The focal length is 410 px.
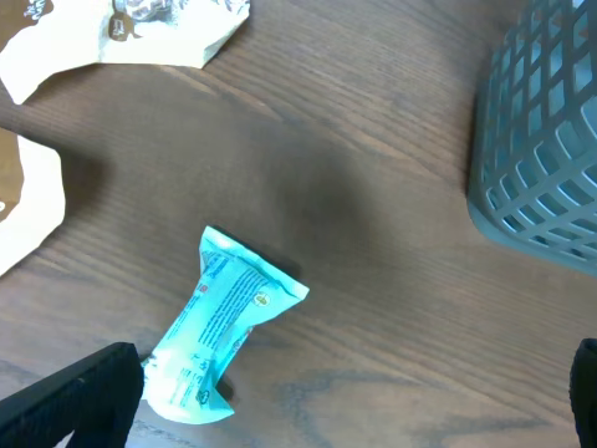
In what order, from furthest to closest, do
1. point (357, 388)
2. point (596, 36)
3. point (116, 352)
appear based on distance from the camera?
point (357, 388), point (596, 36), point (116, 352)

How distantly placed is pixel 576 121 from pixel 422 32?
0.268m

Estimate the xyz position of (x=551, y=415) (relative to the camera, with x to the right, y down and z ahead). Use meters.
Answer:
(0.204, 0.154, 0.306)

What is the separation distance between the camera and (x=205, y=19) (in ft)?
1.140

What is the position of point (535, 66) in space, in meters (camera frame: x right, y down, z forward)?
(0.174, -0.115, 0.280)

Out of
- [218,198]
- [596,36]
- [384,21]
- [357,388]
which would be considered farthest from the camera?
[384,21]

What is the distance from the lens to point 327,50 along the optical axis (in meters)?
0.403

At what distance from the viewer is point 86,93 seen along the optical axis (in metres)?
0.339

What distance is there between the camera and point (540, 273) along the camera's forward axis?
1.153 ft

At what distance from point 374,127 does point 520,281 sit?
19.4 centimetres

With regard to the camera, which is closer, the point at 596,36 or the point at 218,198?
the point at 596,36

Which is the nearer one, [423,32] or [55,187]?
[55,187]

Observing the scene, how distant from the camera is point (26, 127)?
32.0 centimetres

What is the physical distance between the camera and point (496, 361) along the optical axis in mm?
315

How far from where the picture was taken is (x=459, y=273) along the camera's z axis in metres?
0.338

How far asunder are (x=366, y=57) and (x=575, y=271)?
0.292m

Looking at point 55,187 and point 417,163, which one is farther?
point 417,163

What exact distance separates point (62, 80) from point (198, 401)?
27.4cm

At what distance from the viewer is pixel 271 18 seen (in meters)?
0.406

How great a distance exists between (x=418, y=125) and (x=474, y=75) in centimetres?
10.8

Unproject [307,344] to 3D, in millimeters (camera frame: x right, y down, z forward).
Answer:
(7, 88, 296)

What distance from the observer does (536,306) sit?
339 millimetres

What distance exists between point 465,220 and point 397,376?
0.154 meters
